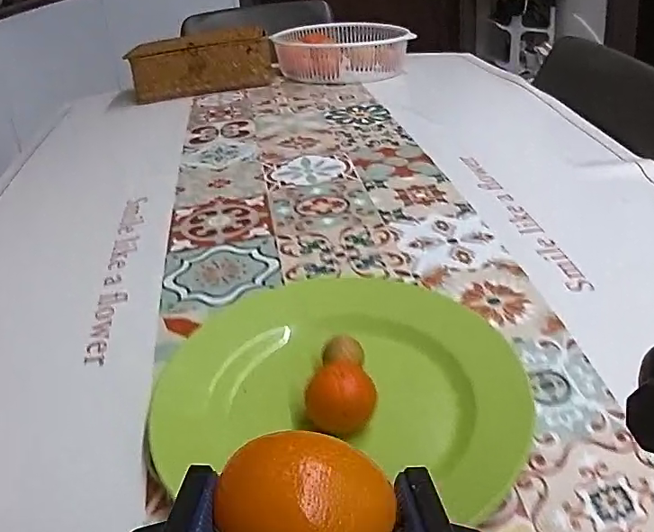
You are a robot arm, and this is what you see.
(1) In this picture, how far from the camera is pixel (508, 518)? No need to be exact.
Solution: ~10 in.
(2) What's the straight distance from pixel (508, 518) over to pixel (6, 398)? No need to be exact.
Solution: ~13 in.
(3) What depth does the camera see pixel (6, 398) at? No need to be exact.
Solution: ~13 in.
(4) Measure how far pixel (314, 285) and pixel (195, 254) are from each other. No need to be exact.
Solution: ~6 in.
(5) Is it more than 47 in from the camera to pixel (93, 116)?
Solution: No.
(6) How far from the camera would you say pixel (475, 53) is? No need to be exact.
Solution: ~87 in.
